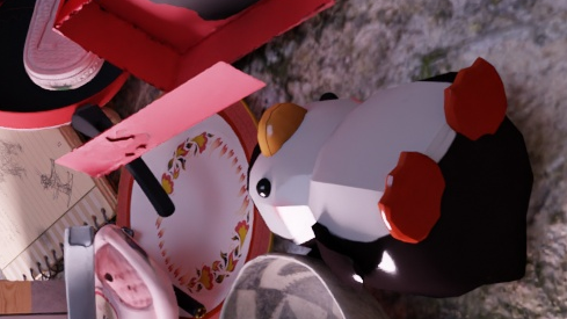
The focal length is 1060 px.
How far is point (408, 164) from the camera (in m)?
0.613
